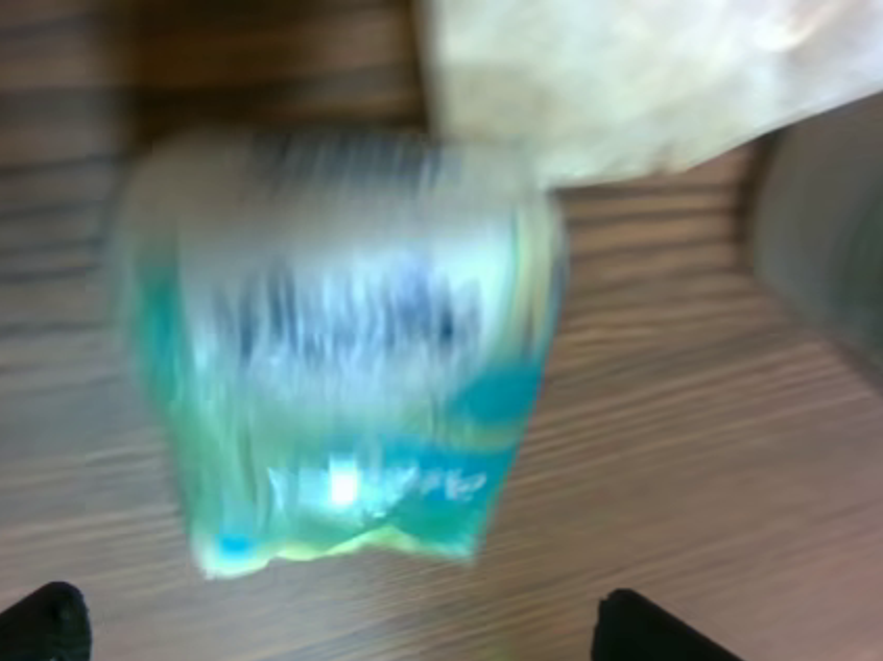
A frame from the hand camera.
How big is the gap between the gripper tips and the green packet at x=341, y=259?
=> Estimated at 0.050 m.
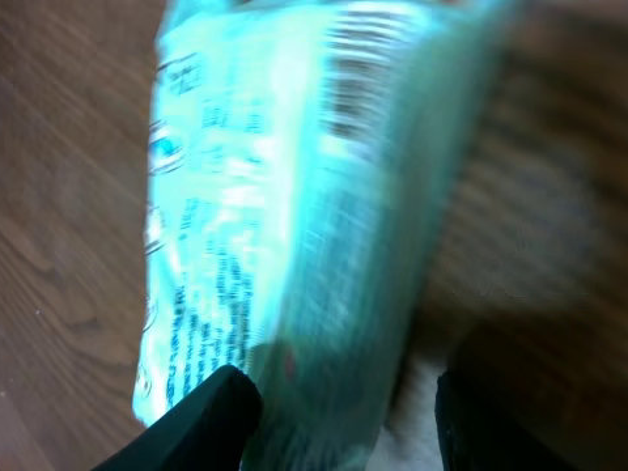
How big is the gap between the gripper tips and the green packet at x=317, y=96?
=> Estimated at 0.068 m.
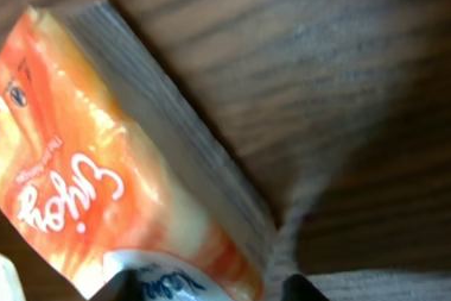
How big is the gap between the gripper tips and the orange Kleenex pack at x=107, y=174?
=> Estimated at 0.040 m.
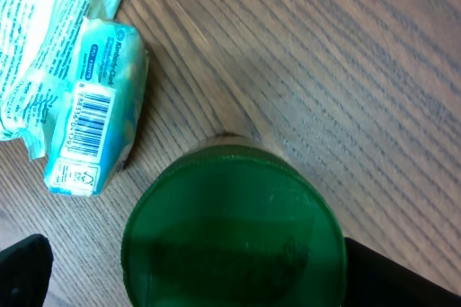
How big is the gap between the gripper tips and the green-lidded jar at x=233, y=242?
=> Estimated at 0.022 m.
